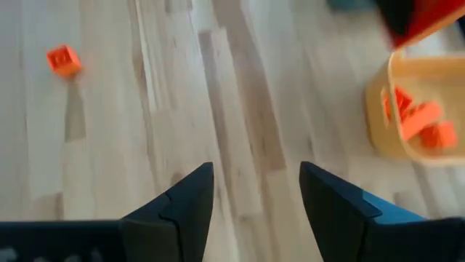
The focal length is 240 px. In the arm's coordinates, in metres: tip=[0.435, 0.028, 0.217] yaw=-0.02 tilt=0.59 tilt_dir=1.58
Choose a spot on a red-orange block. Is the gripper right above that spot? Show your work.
Red-orange block: at (438, 135)
Going straight down, the gripper lands at: (246, 181)
Error right in the image: about 0.261 m
Error up in the image: about 0.060 m
Image right, in the arm's axes = (cos(yaw), sin(yaw)) = (cos(-0.02), sin(-0.02)) = (1.000, -0.020)
Image up, in the arm's axes = (-sin(yaw), cos(yaw)) = (0.020, 1.000)
Move = error right * image right + error up * image up = 0.261 * (1.000, -0.020) + 0.060 * (0.020, 1.000) = (0.262, 0.055) m
Target = tip + move = (0.435, 0.028) + (0.262, 0.055) = (0.697, 0.083) m
Distance to move = sqrt(0.262^2 + 0.055^2) = 0.268 m
Lined up (within 0.02 m)? 0.268 >= 0.02, so no
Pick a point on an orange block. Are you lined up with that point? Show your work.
Orange block: at (62, 57)
Going straight down, the gripper lands at: (246, 181)
Error right in the image: about -0.261 m
Error up in the image: about 0.169 m
Image right, in the arm's axes = (cos(yaw), sin(yaw)) = (cos(-0.02), sin(-0.02)) = (1.000, -0.020)
Image up, in the arm's axes = (-sin(yaw), cos(yaw)) = (0.020, 1.000)
Move = error right * image right + error up * image up = -0.261 * (1.000, -0.020) + 0.169 * (0.020, 1.000) = (-0.258, 0.174) m
Target = tip + move = (0.435, 0.028) + (-0.258, 0.174) = (0.177, 0.202) m
Distance to move = sqrt((-0.258)^2 + 0.174^2) = 0.311 m
Lined up (within 0.02 m)? 0.311 >= 0.02, so no
